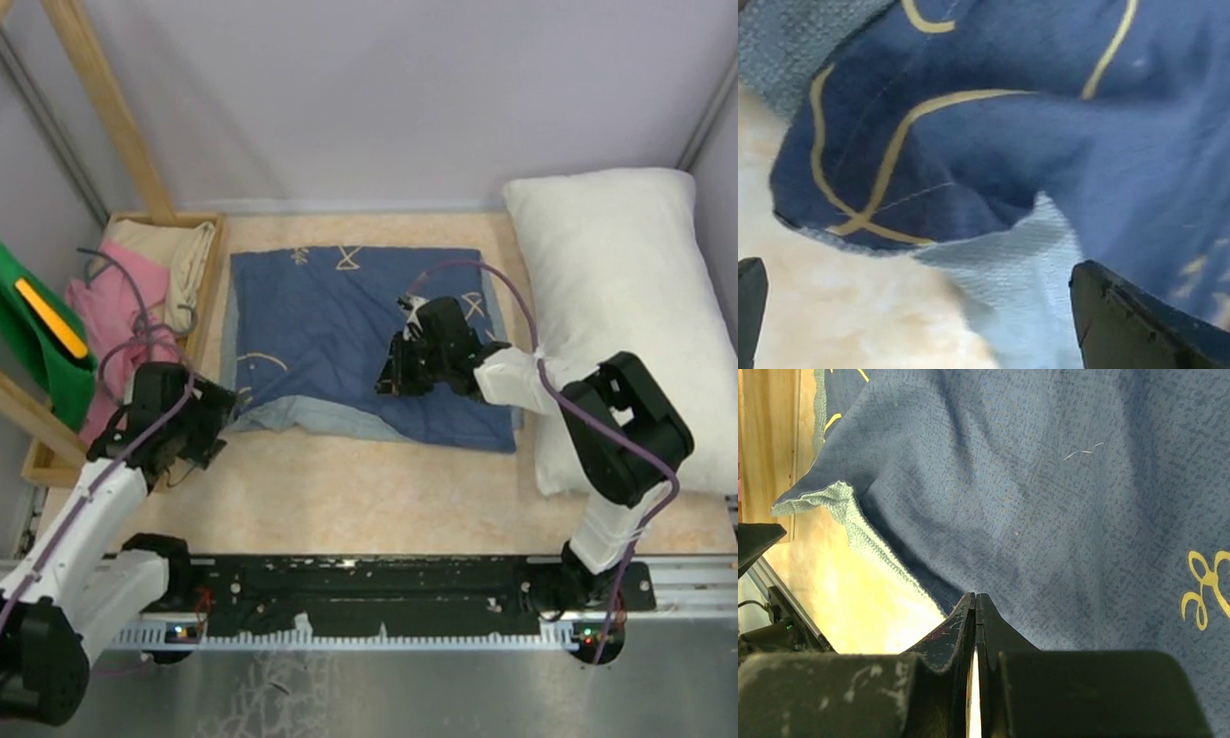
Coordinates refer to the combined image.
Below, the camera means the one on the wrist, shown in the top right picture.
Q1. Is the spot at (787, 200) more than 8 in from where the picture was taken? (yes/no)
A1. no

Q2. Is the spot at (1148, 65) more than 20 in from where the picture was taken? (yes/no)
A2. no

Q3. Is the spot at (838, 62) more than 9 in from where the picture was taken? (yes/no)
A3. no

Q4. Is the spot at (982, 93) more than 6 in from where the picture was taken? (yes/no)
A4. yes

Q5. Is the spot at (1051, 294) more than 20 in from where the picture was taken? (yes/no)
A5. no

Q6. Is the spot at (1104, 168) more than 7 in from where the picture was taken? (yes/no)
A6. yes

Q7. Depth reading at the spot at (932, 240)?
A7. 6.3 in

